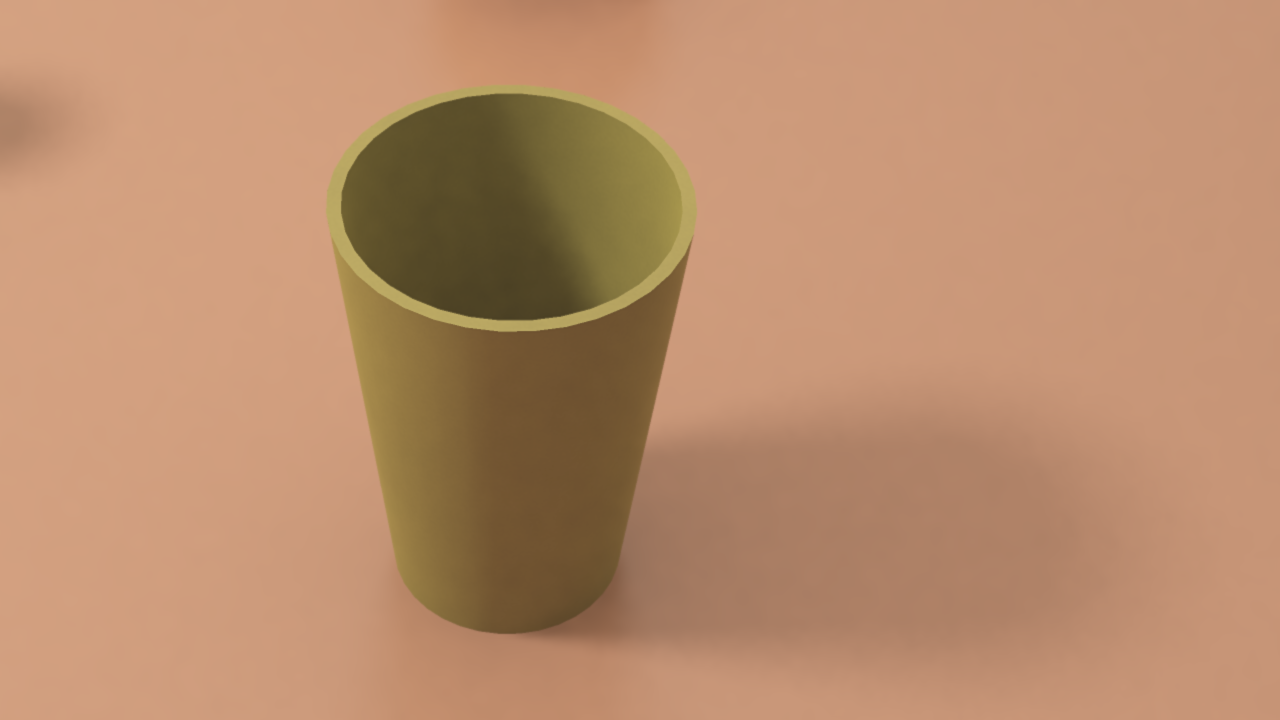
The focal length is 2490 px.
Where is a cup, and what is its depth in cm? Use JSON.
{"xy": [509, 401], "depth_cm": 50.5}
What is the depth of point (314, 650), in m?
0.567
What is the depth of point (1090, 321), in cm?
65.6
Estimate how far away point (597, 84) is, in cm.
71.6
